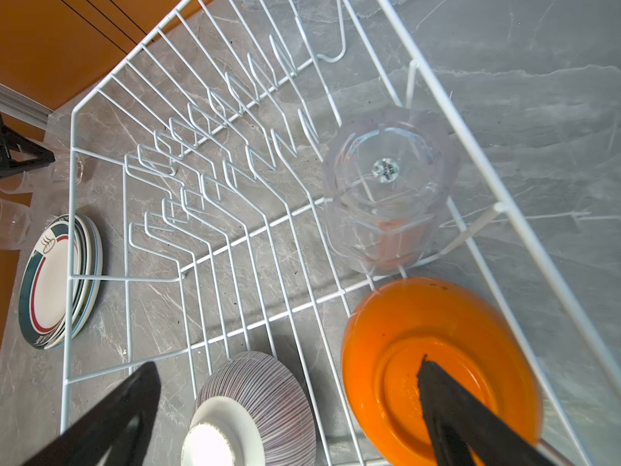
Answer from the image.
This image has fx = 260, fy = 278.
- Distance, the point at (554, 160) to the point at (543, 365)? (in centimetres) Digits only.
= 14
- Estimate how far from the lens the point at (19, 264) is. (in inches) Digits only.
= 20
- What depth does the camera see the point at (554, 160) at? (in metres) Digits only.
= 0.21
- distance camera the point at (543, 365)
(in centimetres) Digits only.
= 19
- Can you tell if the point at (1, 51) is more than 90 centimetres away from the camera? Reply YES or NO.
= NO
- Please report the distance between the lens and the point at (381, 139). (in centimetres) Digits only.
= 14
